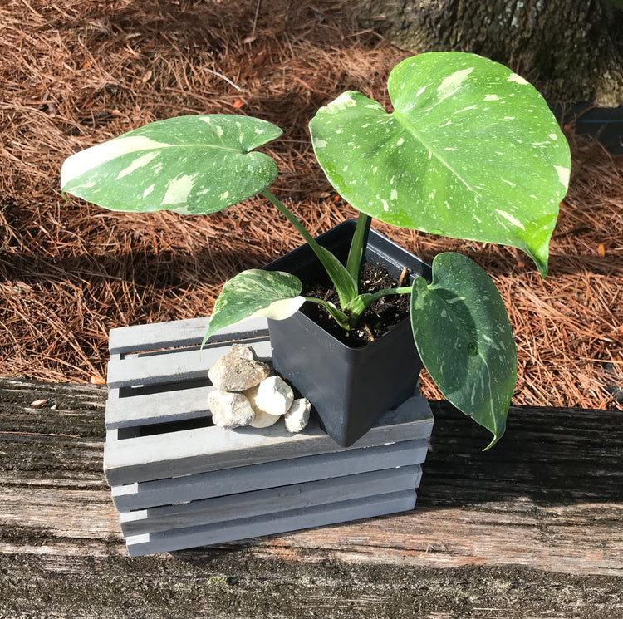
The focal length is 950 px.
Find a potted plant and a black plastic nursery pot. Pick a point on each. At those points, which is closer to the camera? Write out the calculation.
Potted plant: pixel (389, 177), depth ≈ 46.3 cm
Black plastic nursery pot: pixel (339, 363), depth ≈ 51.7 cm
Depths: 46.3 < 51.7
Answer: potted plant
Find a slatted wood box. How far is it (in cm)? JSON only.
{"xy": [238, 463], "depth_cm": 57.1}
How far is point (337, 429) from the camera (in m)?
0.56
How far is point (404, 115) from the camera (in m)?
0.50
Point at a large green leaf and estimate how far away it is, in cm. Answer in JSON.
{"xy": [449, 152], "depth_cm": 47.3}
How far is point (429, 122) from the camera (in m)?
0.49
